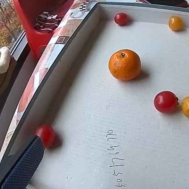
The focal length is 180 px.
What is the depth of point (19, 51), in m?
0.900
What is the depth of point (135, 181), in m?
0.147
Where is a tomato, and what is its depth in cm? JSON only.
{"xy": [46, 135], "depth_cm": 16.6}
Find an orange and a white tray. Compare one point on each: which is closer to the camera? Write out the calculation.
Orange: pixel (124, 64), depth ≈ 19.6 cm
White tray: pixel (145, 163), depth ≈ 15.7 cm
Compare the depths: 15.7 < 19.6
Closer to the camera: white tray
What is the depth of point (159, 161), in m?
0.156
